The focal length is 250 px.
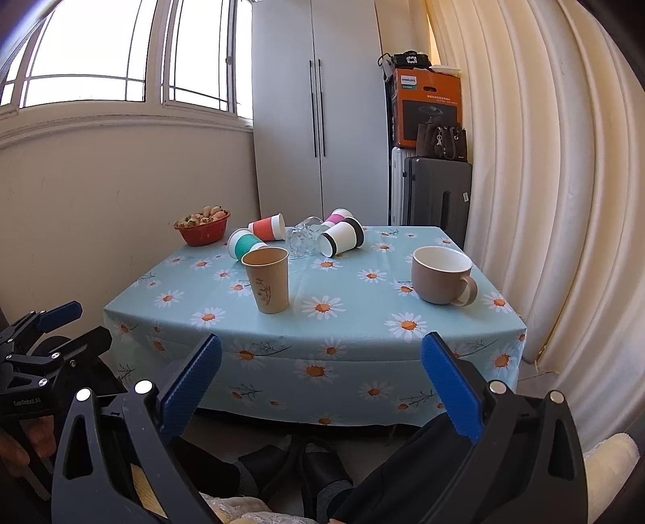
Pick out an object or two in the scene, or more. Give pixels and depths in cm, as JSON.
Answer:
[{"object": "black-banded cup", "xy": [341, 239], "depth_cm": 54.2}]

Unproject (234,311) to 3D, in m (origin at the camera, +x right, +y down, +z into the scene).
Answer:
(-0.138, 0.071, 0.385)

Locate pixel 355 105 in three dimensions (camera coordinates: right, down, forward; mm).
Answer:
(263, -1173, 1503)

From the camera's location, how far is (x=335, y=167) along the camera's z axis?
173.5 centimetres

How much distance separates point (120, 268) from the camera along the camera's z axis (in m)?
0.666

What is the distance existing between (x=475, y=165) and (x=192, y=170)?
1513 mm

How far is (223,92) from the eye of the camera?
4.278 ft

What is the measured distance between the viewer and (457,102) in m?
1.131

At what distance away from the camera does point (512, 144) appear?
2.456ft

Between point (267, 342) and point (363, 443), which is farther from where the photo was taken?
point (363, 443)

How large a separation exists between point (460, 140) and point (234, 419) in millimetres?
1681

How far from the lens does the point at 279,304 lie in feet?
1.221

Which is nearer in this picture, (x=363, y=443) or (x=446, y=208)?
(x=363, y=443)

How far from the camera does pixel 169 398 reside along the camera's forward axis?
0.204 feet

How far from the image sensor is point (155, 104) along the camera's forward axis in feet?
2.384

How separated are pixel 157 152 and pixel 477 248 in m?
1.686

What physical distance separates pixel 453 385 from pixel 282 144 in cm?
192.3

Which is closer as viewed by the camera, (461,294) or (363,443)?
(461,294)
